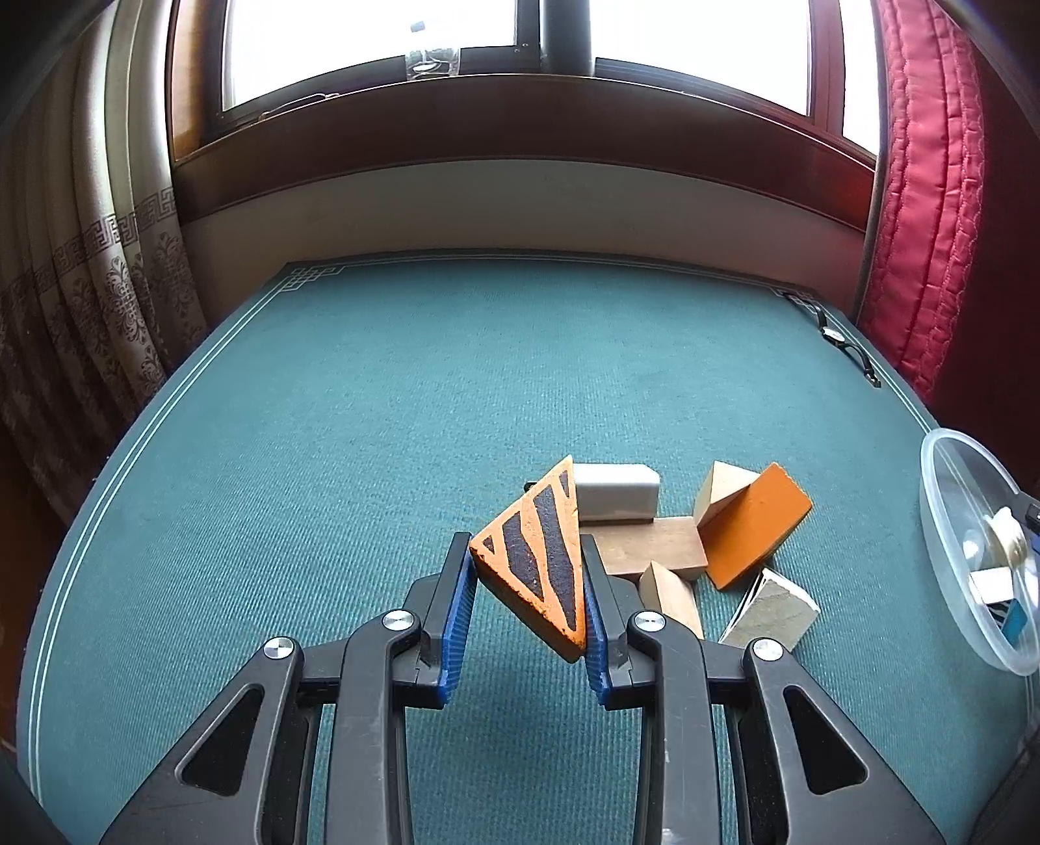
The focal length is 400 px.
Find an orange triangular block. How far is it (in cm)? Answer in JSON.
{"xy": [528, 552], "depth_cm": 10.2}
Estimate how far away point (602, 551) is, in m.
0.16
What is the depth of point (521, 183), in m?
0.41
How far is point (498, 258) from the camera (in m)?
0.43
